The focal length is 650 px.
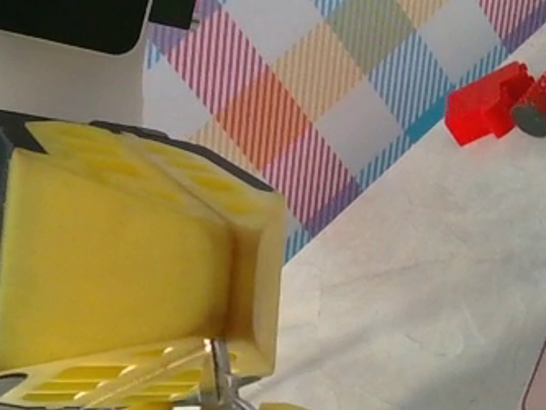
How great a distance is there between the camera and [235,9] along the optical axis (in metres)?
0.72

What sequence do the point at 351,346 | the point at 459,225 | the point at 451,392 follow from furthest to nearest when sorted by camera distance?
the point at 459,225 → the point at 351,346 → the point at 451,392

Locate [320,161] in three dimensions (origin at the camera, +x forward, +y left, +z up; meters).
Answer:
(0.786, -0.056, 0.053)

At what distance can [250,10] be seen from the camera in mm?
725

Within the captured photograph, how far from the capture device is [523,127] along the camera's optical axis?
60.1 centimetres

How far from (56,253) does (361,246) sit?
0.57 metres

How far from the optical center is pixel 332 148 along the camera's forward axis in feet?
2.58

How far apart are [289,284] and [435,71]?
13.41 inches

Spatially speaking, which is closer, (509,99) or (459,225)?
(459,225)

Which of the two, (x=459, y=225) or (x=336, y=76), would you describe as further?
(x=336, y=76)

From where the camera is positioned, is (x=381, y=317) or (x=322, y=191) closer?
(x=381, y=317)

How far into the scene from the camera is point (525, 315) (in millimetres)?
448

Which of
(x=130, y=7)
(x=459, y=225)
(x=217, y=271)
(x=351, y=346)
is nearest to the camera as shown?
(x=217, y=271)

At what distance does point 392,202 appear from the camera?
671 mm

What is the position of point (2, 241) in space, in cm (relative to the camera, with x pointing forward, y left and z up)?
(8.5, 3.7, -0.5)

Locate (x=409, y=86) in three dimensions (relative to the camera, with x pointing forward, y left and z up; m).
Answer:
(0.811, -0.166, 0.147)

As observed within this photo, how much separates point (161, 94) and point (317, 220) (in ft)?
0.80

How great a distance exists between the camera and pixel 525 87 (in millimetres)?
652

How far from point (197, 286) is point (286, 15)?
0.70m

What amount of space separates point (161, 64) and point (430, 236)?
339 millimetres

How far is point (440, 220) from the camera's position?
59.4 centimetres

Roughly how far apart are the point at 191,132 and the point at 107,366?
650 millimetres

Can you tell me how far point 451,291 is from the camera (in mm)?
512
